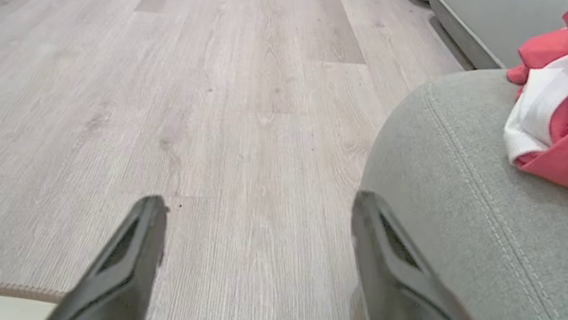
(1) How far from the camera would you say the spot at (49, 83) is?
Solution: 112.3 cm.
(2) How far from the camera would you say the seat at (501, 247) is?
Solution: 33.0 cm.
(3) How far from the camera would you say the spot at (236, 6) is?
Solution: 169.4 cm.
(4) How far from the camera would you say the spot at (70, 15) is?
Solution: 148.8 cm.
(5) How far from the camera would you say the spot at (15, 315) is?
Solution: 49.0 cm.
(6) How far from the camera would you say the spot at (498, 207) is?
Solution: 35.3 cm.
